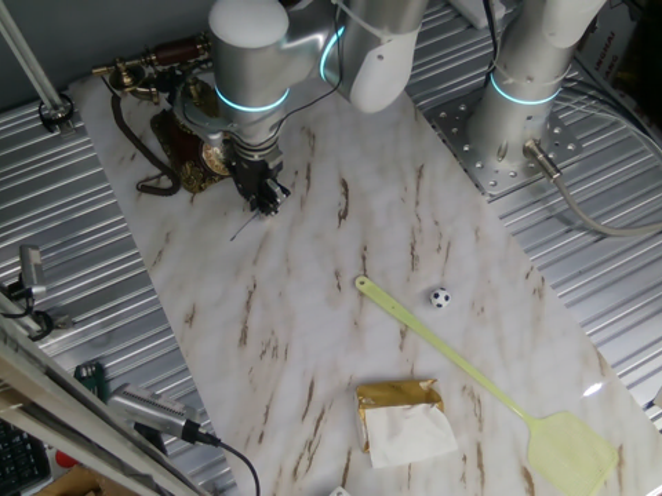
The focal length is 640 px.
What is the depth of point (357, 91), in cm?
81.0
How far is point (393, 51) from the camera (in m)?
0.779
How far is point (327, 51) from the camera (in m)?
0.819
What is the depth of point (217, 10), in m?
0.737
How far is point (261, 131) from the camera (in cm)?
90.2
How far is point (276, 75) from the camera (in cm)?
82.4
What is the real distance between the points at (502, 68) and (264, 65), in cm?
44.8
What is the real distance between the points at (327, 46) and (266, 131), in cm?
15.9
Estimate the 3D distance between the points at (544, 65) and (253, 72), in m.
0.478
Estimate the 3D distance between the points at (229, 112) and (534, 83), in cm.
50.2
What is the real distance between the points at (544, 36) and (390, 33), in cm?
31.6
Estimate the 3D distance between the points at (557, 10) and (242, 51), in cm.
44.8
